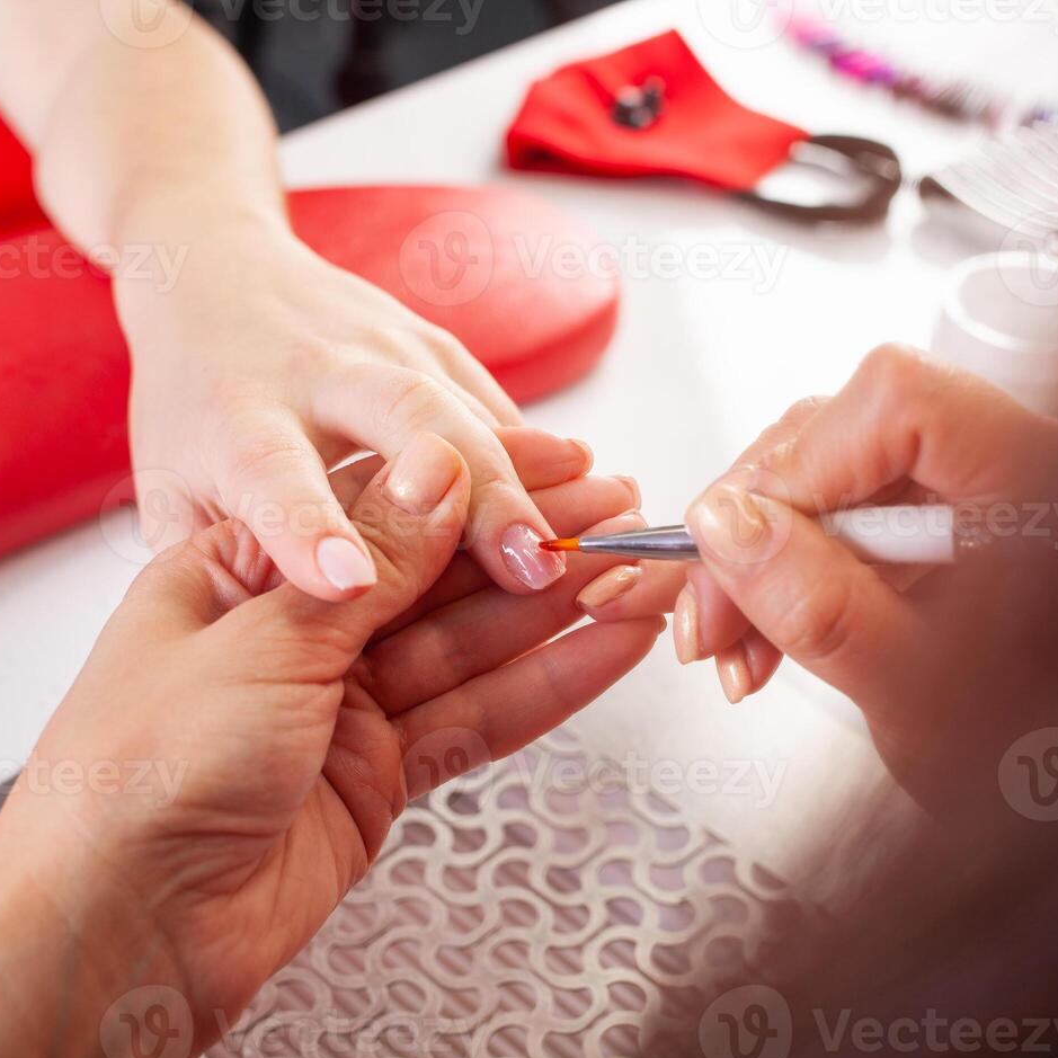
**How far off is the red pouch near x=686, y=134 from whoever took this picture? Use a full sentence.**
Along the camera's viewing axis, the red pouch near x=686, y=134 is 92.9 centimetres out.

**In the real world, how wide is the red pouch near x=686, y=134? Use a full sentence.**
The red pouch near x=686, y=134 has a width of 5.8 centimetres.

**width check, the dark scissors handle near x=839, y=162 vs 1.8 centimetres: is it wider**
Yep.

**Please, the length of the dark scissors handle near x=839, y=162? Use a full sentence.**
At full length, the dark scissors handle near x=839, y=162 measures close to 7.9 centimetres.

